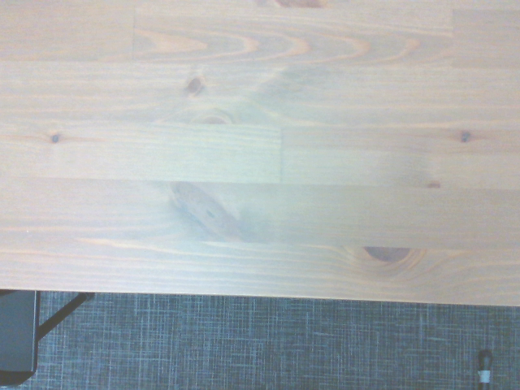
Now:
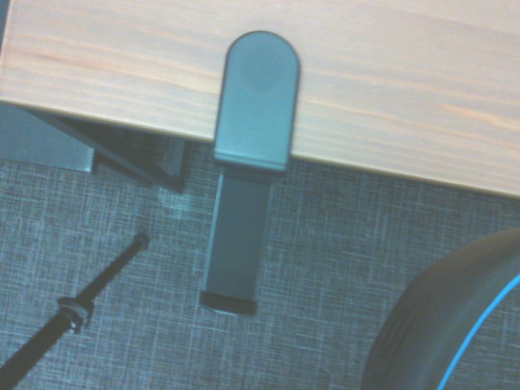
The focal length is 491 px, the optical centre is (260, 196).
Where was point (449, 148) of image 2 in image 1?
[84, 268]
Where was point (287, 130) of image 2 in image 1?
out of view
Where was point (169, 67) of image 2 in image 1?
out of view
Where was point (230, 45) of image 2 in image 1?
out of view
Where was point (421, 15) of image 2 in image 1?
[56, 178]
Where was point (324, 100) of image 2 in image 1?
out of view
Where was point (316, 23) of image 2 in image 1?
out of view
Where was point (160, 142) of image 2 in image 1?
hidden
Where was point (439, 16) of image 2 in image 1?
[68, 177]
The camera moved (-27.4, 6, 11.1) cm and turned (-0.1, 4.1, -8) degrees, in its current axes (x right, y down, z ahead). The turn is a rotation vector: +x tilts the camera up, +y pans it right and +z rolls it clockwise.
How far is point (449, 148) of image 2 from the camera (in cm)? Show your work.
Match in image 1: (84, 268)
Lens distortion: small
With the camera's turn undone = (84, 268) rotated by (0.1, -4.1, 8) degrees = (35, 241)
Shift in x = 35 - 449 = -414 px
Pixels from centre = 35 - 260 = -225 px
Depth = (focal length × move right - pixels from centre × move ahead) / shift = (491 × (-27.4) - (-225) × 11.1) / (-414) = (-13453.4 - (-2497.5)) / (-414) = -10955.9 / (-414) = 26.5 cm
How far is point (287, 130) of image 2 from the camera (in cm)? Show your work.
Match in image 1: out of view, so can't triangulate
Depth ≈ 24.9 cm
